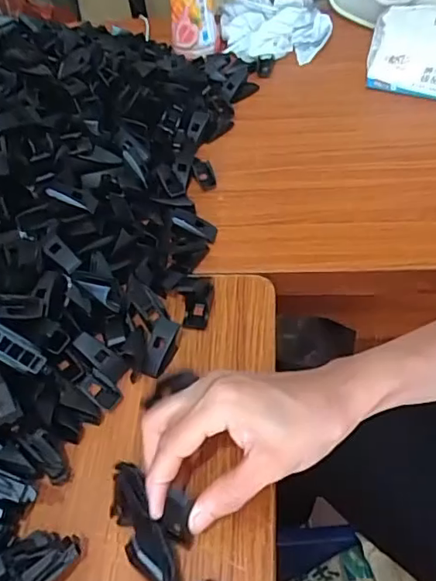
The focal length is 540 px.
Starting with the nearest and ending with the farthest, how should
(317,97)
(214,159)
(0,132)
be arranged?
1. (0,132)
2. (214,159)
3. (317,97)

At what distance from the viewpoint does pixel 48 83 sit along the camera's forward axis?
487mm

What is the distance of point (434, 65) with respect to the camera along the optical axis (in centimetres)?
55.3

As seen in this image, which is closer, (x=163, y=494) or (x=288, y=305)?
(x=163, y=494)

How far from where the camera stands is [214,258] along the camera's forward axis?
0.452m

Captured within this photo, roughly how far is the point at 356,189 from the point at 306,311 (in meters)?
0.122

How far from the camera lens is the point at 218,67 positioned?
0.611 m

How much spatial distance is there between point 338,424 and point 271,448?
40 mm

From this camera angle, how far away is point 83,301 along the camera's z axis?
387mm

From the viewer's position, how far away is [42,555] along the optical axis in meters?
0.294

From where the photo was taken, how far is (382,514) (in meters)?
0.485

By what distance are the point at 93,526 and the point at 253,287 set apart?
20.1cm

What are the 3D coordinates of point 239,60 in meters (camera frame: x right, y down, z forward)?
(0.026, -0.278, 0.636)

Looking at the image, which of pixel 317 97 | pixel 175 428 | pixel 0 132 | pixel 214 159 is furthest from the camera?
pixel 317 97

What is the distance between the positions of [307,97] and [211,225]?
0.766ft

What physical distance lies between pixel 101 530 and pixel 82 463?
1.74 inches

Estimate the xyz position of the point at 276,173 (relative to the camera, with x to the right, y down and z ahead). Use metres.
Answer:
(0.057, -0.114, 0.516)

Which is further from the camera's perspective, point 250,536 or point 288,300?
point 288,300

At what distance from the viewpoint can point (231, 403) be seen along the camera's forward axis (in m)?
0.286

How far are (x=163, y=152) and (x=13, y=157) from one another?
0.153 metres

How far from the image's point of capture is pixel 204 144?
0.552 metres

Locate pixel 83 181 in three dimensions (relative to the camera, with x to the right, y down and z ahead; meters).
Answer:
(-0.120, -0.098, 0.478)
